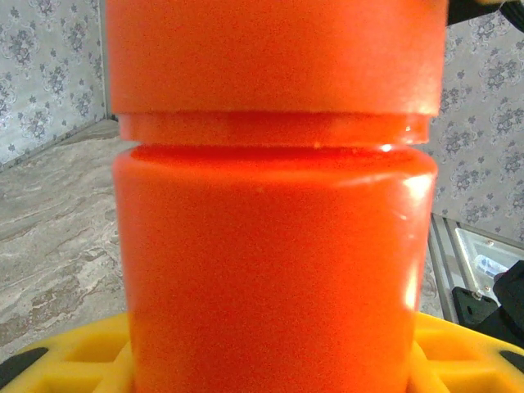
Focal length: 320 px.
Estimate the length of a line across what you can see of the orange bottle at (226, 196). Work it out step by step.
True span ≈ 5.1 cm
Edges: (116, 196), (431, 196)
Span in the image = 431 − 116 = 315 px
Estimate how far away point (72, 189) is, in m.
0.501
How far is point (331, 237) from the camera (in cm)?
4.5
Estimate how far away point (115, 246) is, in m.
0.437
